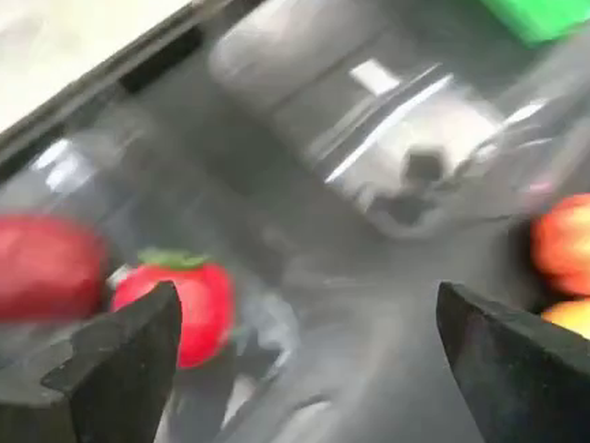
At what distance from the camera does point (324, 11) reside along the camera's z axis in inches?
15.29

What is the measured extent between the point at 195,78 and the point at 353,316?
0.730 ft

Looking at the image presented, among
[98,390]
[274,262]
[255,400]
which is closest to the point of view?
[98,390]

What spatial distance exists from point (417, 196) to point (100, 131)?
0.822ft

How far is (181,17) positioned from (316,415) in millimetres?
313

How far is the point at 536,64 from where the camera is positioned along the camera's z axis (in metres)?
0.421

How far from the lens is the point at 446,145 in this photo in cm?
37.7

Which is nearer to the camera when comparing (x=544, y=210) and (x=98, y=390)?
(x=98, y=390)

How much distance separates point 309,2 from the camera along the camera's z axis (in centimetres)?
38.8

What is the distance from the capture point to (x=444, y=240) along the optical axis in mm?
354

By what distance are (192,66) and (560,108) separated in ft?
1.085

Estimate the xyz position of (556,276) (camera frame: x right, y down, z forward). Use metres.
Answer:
(0.197, 0.041, 0.341)

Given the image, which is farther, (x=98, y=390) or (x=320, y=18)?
(x=320, y=18)

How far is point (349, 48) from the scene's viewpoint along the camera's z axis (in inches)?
15.09

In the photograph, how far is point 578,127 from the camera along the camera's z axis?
16.18 inches

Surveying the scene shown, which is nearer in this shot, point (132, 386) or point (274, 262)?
point (132, 386)

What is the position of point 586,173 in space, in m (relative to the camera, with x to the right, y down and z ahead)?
(0.256, -0.042, 0.398)

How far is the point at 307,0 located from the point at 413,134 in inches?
5.92

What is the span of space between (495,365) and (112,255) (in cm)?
27.3

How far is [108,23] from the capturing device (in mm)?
336

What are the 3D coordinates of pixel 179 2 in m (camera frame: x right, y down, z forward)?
(-0.091, -0.171, 0.340)

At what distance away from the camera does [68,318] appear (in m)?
0.251

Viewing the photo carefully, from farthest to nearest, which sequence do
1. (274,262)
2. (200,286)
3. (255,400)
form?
(274,262) > (255,400) > (200,286)
